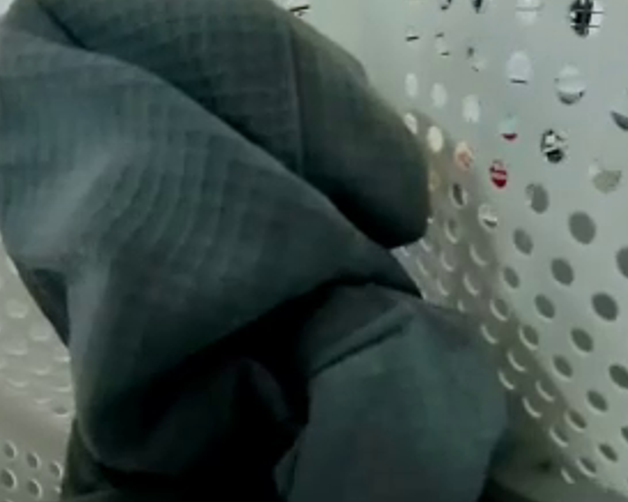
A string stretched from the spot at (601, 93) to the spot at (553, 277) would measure 5.2 cm.
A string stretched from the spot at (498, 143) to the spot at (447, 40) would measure 3.6 cm.
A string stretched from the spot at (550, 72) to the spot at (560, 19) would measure 1.2 cm.
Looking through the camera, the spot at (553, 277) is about 8.6 cm away.
